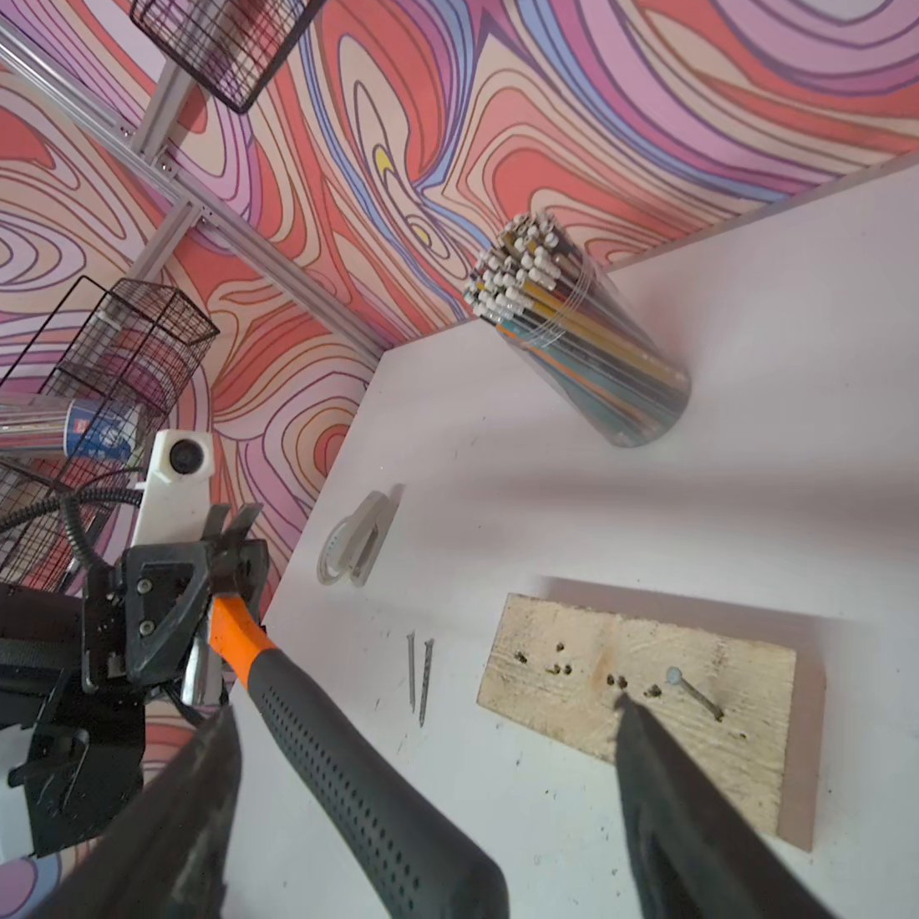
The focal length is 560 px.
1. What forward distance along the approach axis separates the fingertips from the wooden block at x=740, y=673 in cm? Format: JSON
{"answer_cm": 14}
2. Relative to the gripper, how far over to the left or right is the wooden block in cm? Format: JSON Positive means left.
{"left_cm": -16}
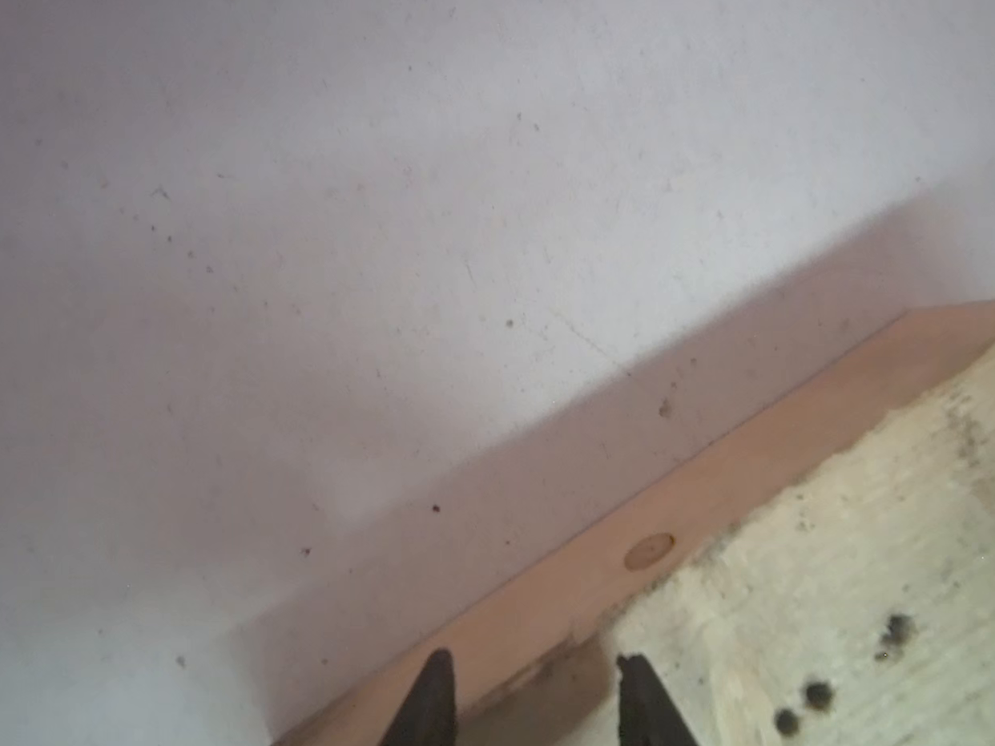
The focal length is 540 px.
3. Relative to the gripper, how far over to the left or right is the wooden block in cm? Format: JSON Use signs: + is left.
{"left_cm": -6}
